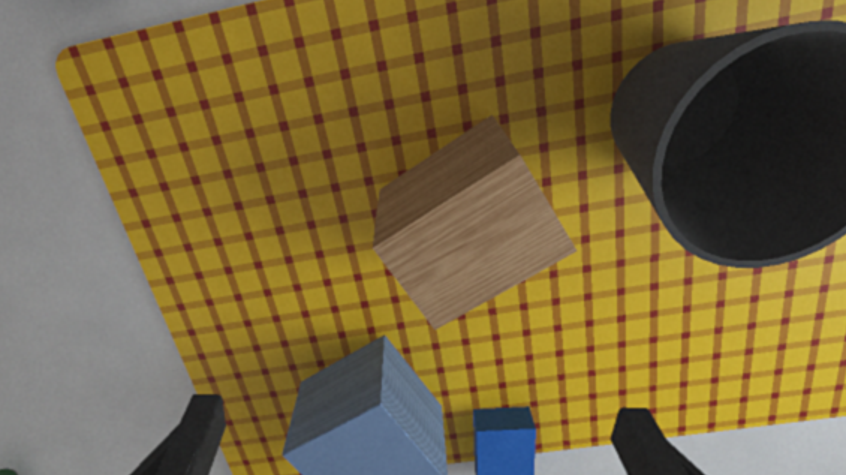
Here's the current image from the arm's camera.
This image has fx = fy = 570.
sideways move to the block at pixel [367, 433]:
left: 1.6 centimeters
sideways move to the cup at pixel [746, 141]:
right: 15.7 centimeters
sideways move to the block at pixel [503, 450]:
right: 6.7 centimeters
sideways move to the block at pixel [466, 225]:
right: 2.4 centimeters
